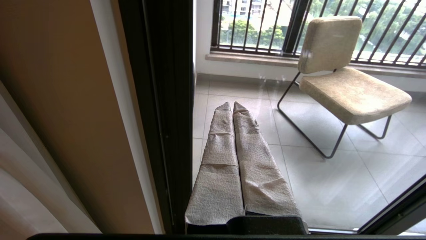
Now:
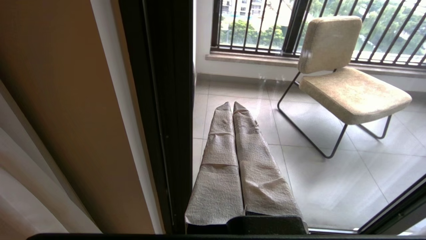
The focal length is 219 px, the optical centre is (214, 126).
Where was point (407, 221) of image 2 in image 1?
[407, 221]
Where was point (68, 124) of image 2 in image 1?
[68, 124]
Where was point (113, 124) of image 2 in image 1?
[112, 125]
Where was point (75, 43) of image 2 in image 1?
[75, 43]
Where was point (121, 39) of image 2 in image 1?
[121, 40]
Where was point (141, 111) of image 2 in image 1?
[141, 111]
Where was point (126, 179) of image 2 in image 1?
[125, 179]
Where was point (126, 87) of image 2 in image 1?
[125, 87]
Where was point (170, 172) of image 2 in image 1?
[170, 172]
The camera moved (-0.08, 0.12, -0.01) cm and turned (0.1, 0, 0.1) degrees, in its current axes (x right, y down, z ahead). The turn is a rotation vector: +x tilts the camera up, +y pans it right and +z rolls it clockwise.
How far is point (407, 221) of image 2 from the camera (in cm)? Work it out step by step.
Match in image 1: (407, 221)
Lens distortion: small
Without the rotation = (407, 221) rotated by (-0.1, 0, -0.1) degrees = (407, 221)
Shift in x = 407 − 407 = 0 px, too small to triangulate
Estimated depth ≈ 85.6 cm
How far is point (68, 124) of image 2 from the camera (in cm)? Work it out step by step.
Match in image 1: (68, 124)
Lens distortion: small
Without the rotation = (68, 124) rotated by (-0.1, 0, -0.1) degrees = (68, 125)
Shift in y = 125 − 124 = 1 px, too small to triangulate
Estimated depth ≈ 44.5 cm
